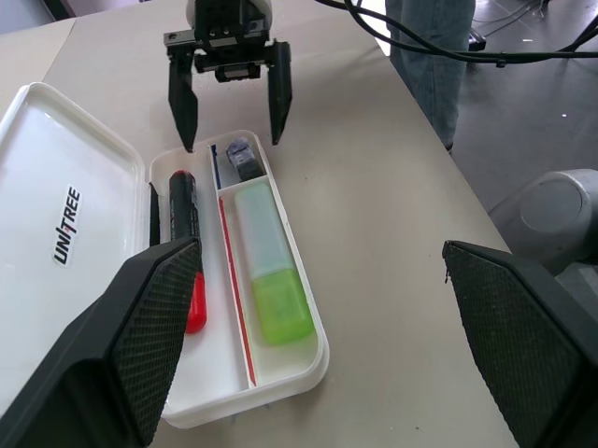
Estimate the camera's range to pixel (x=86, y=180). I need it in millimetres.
225 millimetres.
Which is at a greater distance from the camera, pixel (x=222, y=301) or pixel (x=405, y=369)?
Pixel (x=222, y=301).
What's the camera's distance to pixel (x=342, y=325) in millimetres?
194 millimetres.
